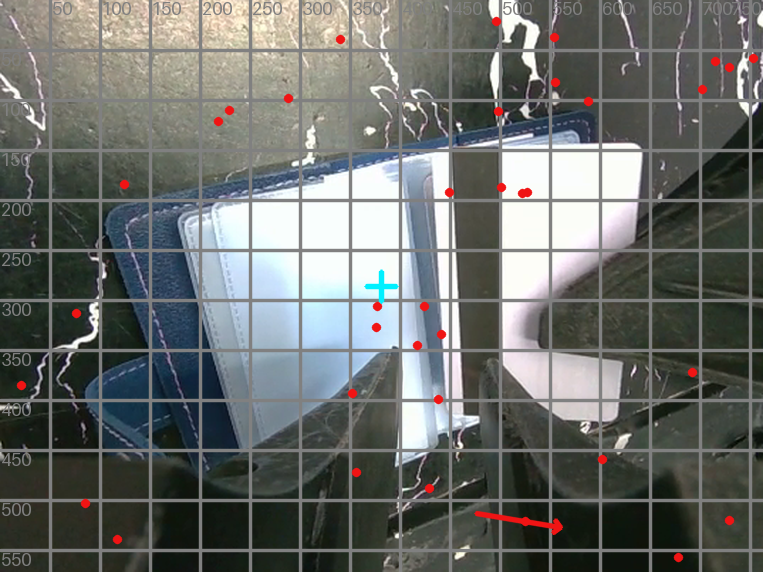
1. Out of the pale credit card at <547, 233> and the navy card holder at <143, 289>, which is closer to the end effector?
The pale credit card.
